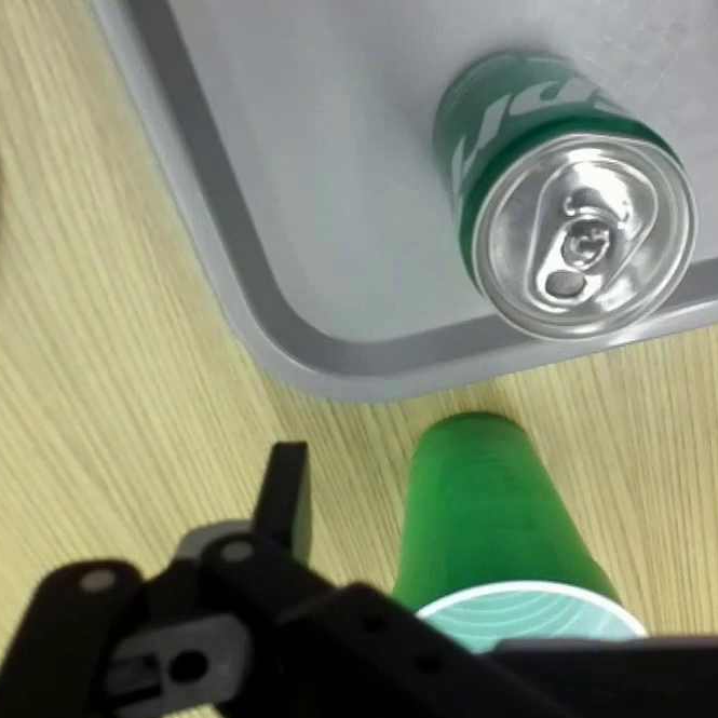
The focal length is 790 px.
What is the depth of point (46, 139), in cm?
28.2
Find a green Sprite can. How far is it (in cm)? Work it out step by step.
Location: (576, 217)
Opposite edges: (456, 220), (676, 158)
Apparent size = √((676 - 456)² + (220 - 158)²) = 229 px
Actual size ≈ 5.2 cm
Depth = focal length · actual size / apparent size = 790 · 5.2 / 229 = 17.9 cm
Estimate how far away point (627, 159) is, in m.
0.179
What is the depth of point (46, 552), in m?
0.383
